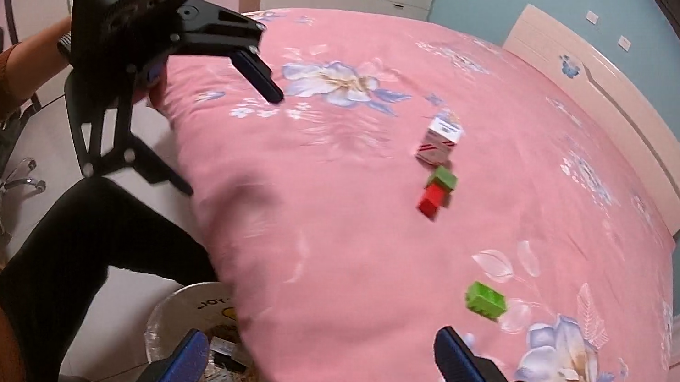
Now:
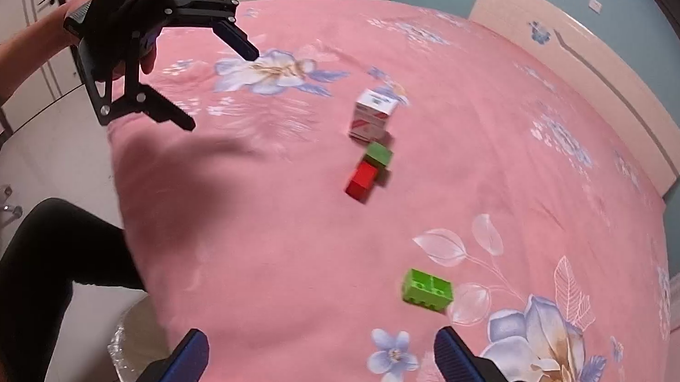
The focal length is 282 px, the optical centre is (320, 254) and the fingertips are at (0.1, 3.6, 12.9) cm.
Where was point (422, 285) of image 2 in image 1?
[483, 296]
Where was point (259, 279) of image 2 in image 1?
[353, 278]
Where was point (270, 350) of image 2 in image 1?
[363, 344]
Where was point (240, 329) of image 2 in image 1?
[337, 322]
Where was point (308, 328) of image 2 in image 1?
[395, 326]
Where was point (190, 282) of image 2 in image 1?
[291, 275]
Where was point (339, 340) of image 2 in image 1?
[422, 337]
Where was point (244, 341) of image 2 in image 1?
[341, 333]
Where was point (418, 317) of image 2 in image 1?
[479, 323]
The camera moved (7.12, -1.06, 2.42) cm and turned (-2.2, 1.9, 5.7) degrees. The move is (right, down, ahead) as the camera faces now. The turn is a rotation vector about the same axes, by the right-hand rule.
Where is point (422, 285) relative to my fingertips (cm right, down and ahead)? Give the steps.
Match in image 1: (483, 296)
Lens distortion: too large to triangulate
Estimated depth ≈ 22.9 cm
Right of the camera ≈ 8.7 cm
Down from the camera ≈ 2.6 cm
From the fingertips = (right, down, depth) - fingertips = (8.7, 2.6, 22.9) - (0.1, 3.6, 12.9) = (8.6, -1.0, 10.0) cm
If I closed now, would that point be between the fingertips? no
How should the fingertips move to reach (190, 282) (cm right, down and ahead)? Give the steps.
Match in image 1: (291, 275)
Lens distortion: too large to triangulate
Estimated depth ≈ 20.5 cm
Right of the camera ≈ -10.3 cm
Down from the camera ≈ 2.2 cm
From the fingertips = (right, down, depth) - fingertips = (-10.3, 2.2, 20.5) - (0.1, 3.6, 12.9) = (-10.4, -1.4, 7.6) cm
If I closed now, would that point be between the fingertips? no
